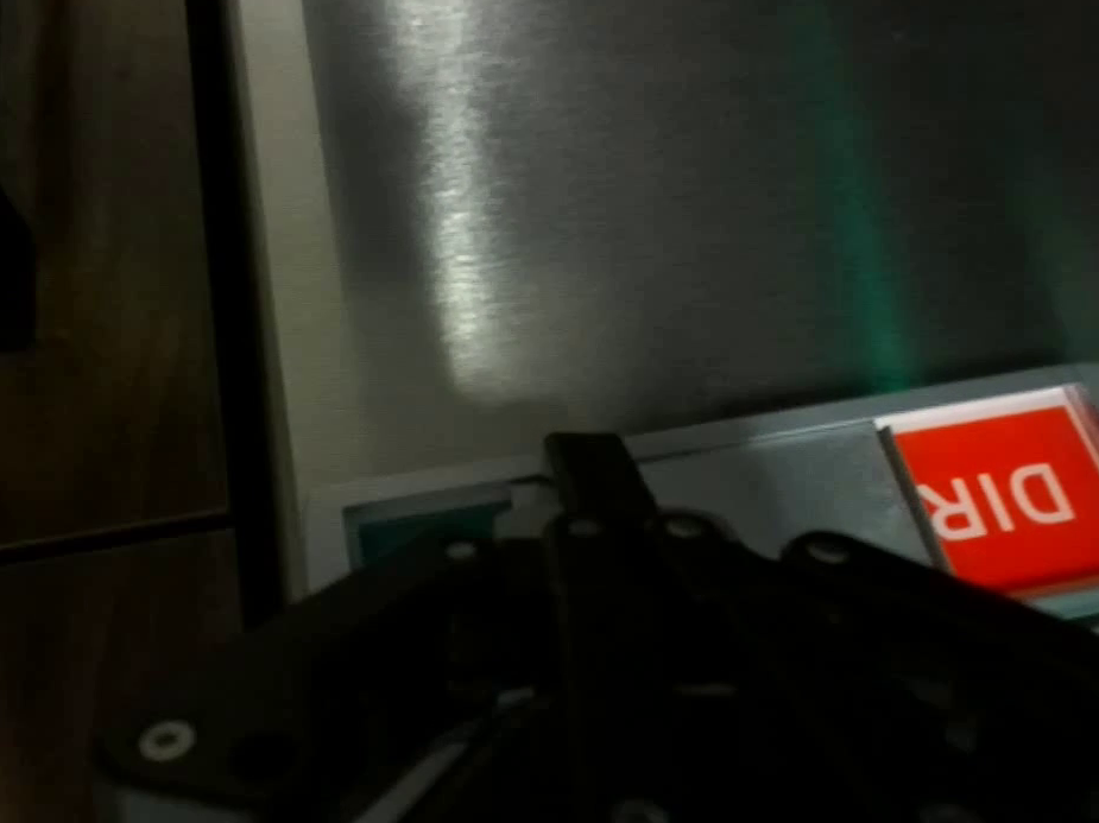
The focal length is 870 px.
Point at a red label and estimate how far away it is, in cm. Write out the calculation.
Pixel: (1030, 518)
Edges: (1005, 416), (1042, 588)
Span in the image = sqrt((1042 - 1005)^2 + (588 - 416)^2) = 176 px
Physical span: about 3.7 cm
Distance from the camera = focal length * physical span / span in the image = 870 * 3.7 / 176 = 18.3 cm
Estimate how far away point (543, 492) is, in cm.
17.2
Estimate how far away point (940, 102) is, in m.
0.233
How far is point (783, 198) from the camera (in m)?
0.217
